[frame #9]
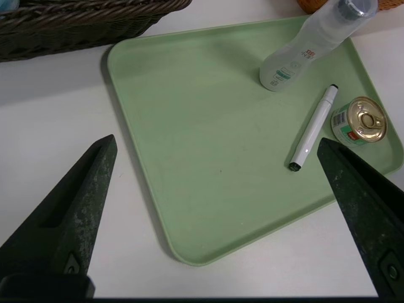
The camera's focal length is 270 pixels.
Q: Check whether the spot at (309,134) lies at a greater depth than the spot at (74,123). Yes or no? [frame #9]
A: Yes.
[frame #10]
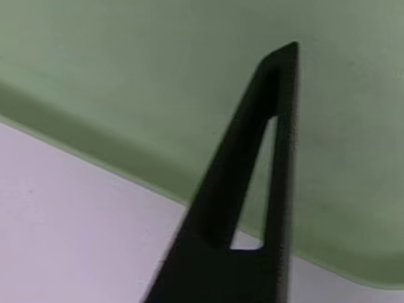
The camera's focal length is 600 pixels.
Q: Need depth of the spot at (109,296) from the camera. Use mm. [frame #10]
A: 267 mm.
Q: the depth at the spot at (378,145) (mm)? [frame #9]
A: 414 mm.
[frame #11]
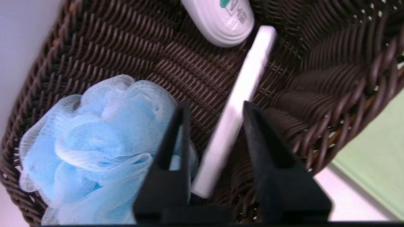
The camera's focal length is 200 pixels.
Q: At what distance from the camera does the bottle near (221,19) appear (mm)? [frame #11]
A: 157 mm.
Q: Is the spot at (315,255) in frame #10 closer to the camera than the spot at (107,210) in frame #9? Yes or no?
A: Yes.
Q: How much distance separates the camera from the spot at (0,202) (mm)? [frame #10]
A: 256 mm.
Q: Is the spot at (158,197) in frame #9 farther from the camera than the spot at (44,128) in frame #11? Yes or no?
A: Yes.
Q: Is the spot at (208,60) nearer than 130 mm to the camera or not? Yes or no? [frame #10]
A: No.
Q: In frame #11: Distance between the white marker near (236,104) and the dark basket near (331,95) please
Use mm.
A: 72 mm.
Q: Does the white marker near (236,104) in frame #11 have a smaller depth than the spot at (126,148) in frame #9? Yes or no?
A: Yes.
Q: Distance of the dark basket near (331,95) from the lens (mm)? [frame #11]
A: 113 mm.
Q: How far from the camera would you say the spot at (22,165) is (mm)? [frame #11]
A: 138 mm.
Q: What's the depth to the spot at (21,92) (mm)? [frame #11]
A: 173 mm.
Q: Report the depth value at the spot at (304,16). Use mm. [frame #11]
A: 152 mm.
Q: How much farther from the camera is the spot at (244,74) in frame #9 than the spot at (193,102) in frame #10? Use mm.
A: 151 mm.
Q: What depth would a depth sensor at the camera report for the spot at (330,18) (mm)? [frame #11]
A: 131 mm.
